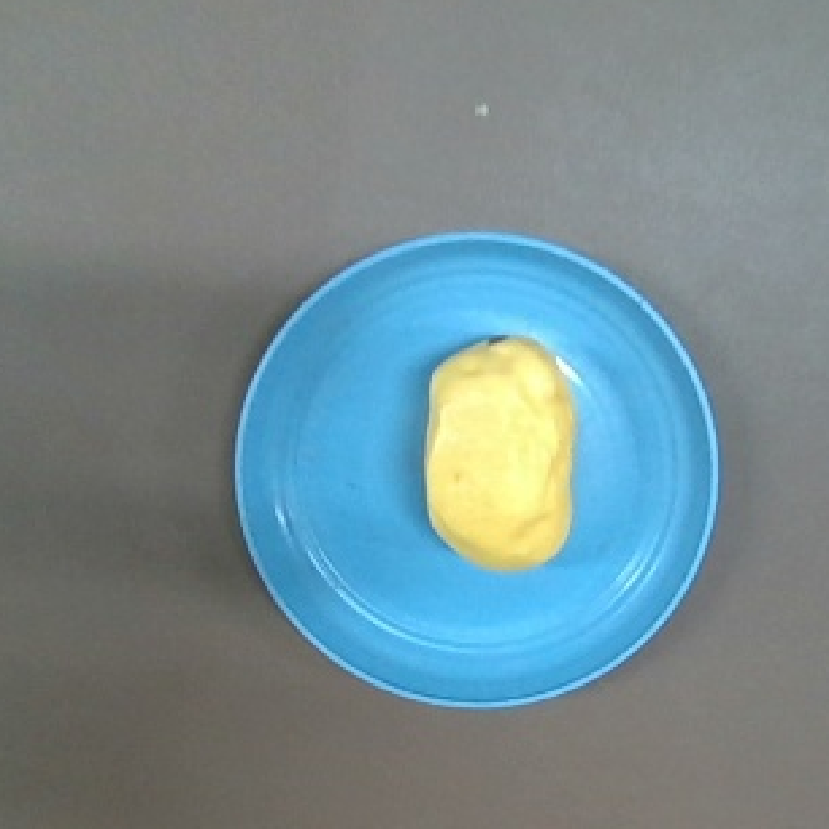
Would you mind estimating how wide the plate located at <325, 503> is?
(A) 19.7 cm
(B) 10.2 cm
(A)
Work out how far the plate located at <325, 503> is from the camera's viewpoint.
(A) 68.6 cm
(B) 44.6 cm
(B)
